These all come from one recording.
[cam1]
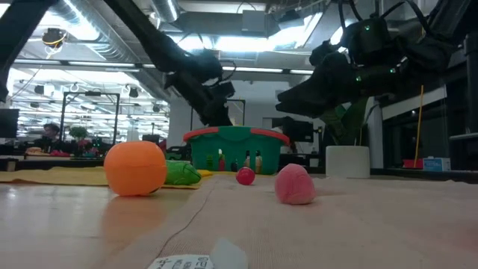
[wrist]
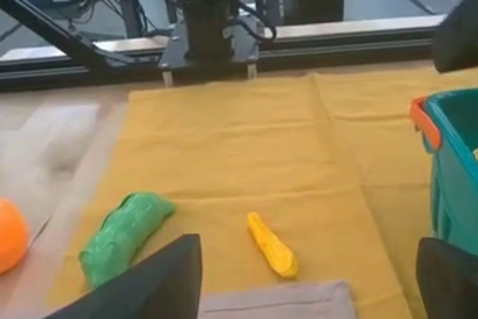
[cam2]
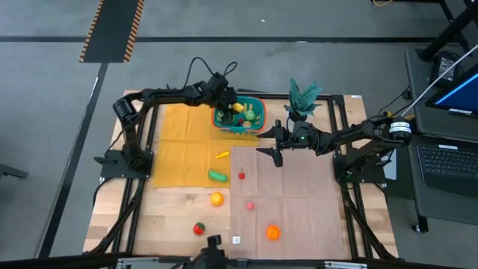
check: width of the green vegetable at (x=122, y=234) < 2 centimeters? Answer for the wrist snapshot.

Nope.

